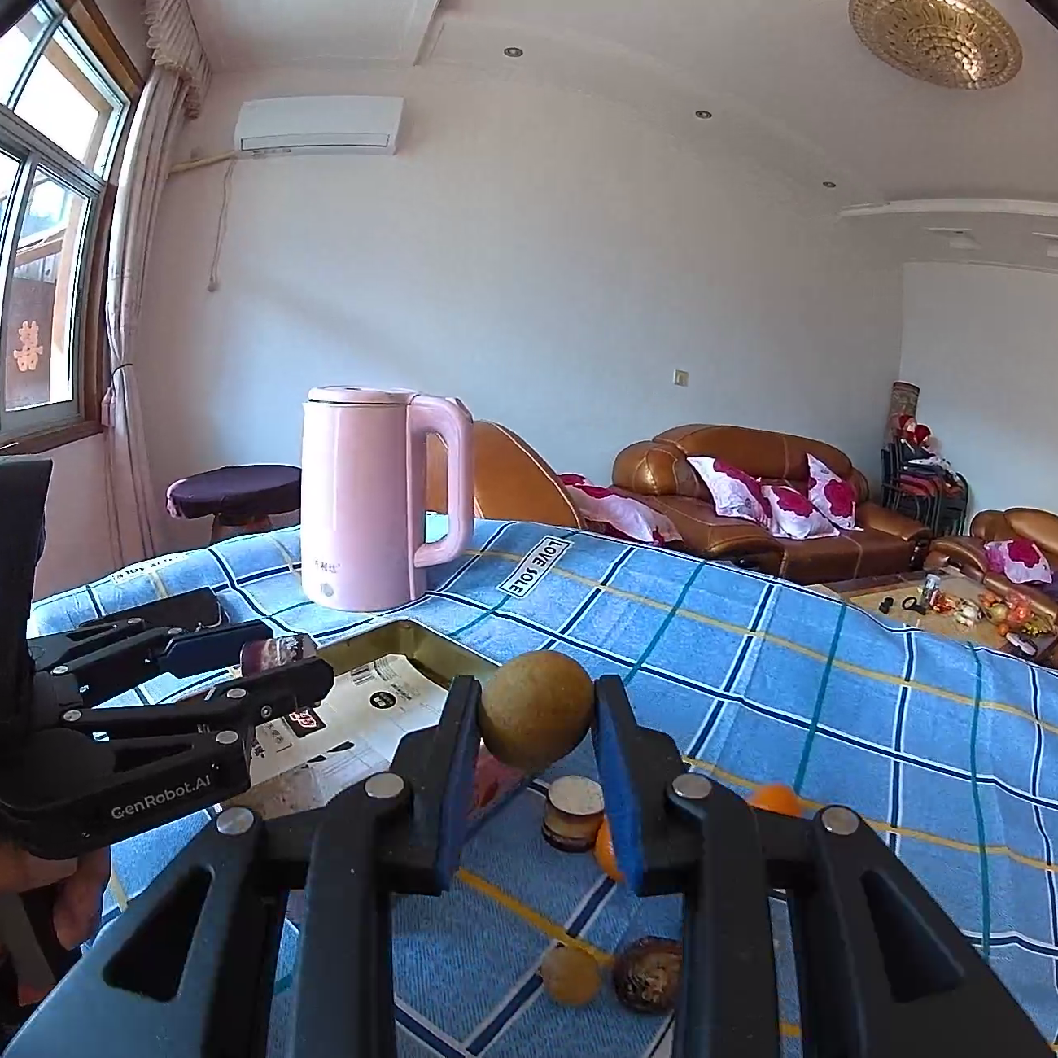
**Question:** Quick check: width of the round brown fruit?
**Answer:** For the round brown fruit, the width is 1.1 inches.

